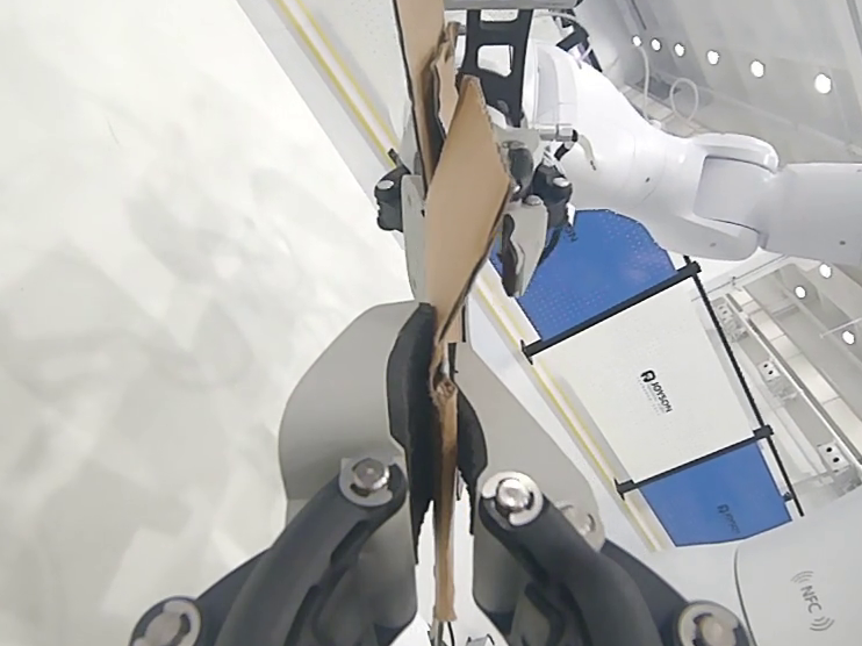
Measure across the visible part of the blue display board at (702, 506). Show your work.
Physical size ≈ 78.4 cm
Edge pixels: (661, 522), (775, 480)
Size in the image = √((775 − 661)² + (522 − 480)²) = 121 px
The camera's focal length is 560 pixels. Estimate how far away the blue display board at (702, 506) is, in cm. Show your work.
Depth = focal length × physical size ÷ size in the image = 560 × 78.4 ÷ 121 = 362.8 cm
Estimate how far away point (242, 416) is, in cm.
31.9
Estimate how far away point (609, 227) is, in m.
3.083
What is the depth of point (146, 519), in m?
0.236
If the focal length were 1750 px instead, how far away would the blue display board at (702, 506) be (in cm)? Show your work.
Depth = focal length × physical size ÷ size in the image = 1750 × 78.4 ÷ 121 = 1133.9 cm
